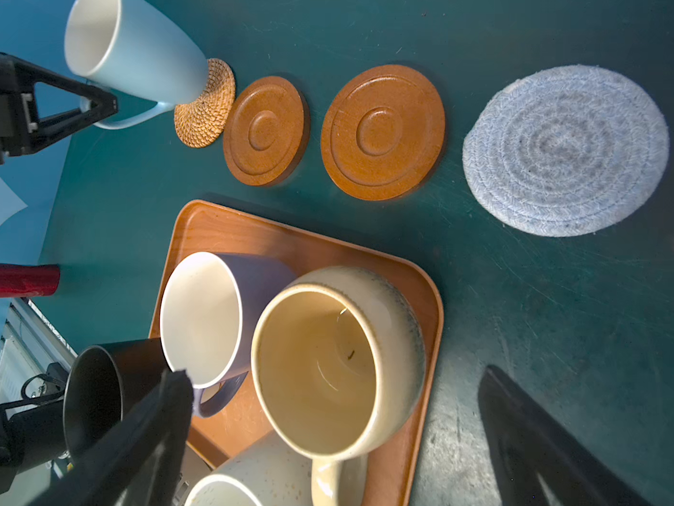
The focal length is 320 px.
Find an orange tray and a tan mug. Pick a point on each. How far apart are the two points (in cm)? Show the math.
Orange tray: pixel (211, 227), depth: about 36.3 cm
Tan mug: pixel (336, 343), depth: about 26.0 cm
Offset in the image plane: about 16.0 cm
Depth offset = 36.3 - 26.0 = 10.3 cm
Total distance = sqrt(offset in the image plane^2 + depth offset^2) = sqrt(16.0^2 + 10.3^2) = 19.0 cm
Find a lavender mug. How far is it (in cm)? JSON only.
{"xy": [218, 293], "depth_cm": 28.1}
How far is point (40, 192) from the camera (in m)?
0.573
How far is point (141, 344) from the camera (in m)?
0.286
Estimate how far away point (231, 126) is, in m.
0.359
